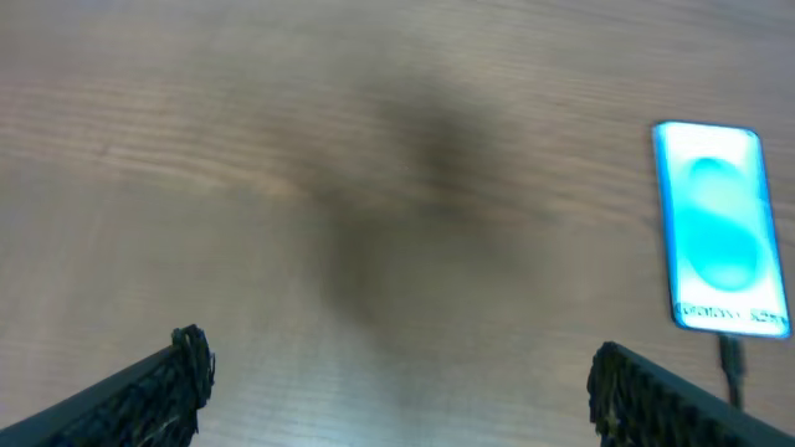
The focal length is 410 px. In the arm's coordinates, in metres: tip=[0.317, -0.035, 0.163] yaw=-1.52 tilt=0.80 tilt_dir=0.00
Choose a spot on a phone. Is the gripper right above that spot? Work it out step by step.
Phone: at (718, 229)
Going straight down, the gripper lands at: (384, 366)
Gap right in the picture ≈ 0.236 m
Gap up in the picture ≈ 0.092 m
Picture right, in the arm's axes = (cos(yaw), sin(yaw)) = (cos(-1.52), sin(-1.52)) = (0.051, -0.999)
Picture up, in the arm's axes = (-sin(yaw), cos(yaw)) = (0.999, 0.051)
Move = gap right × picture right + gap up × picture up = 0.236 × (0.051, -0.999) + 0.092 × (0.999, 0.051) = (0.104, -0.231) m
Target = tip + move = (0.317, -0.035) + (0.104, -0.231) = (0.421, -0.266) m
Distance to move = √(0.104² + (-0.231)²) = 0.253 m
Lined up (within 0.02 m)? 0.253 ≥ 0.02, so no
